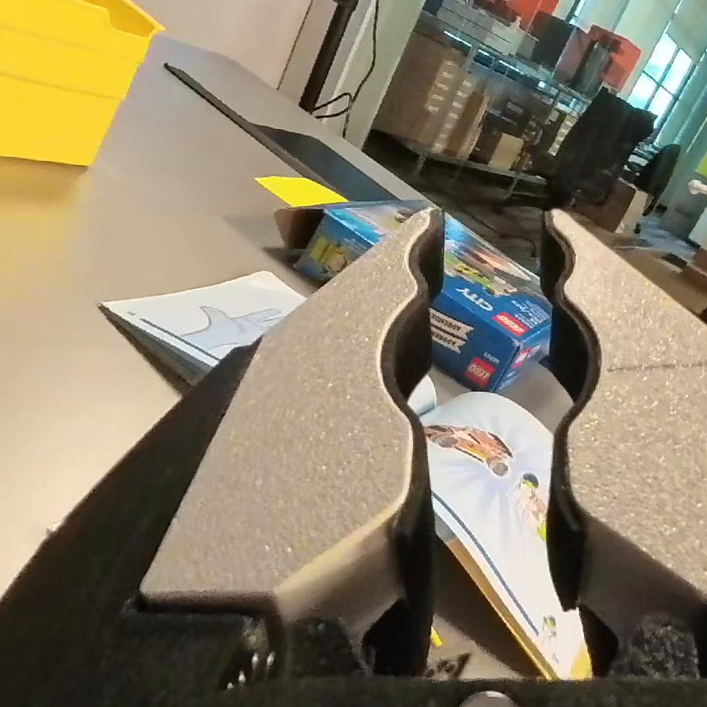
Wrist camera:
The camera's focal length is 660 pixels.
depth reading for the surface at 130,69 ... 42.0 cm
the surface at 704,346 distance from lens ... 8.7 cm
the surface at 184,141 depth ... 57.1 cm
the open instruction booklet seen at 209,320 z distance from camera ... 34.5 cm
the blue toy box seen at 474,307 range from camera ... 39.5 cm
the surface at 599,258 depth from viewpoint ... 10.7 cm
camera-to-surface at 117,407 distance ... 28.6 cm
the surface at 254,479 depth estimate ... 8.2 cm
